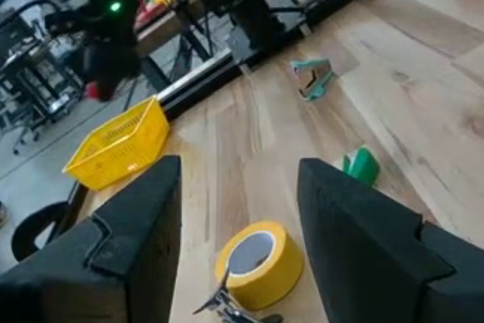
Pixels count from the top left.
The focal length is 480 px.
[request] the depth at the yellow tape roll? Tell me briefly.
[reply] Estimated at 0.349 metres.
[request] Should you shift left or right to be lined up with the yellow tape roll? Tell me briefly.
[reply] I'd say right.
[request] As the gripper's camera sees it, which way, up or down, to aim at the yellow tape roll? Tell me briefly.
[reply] Camera frame says down.
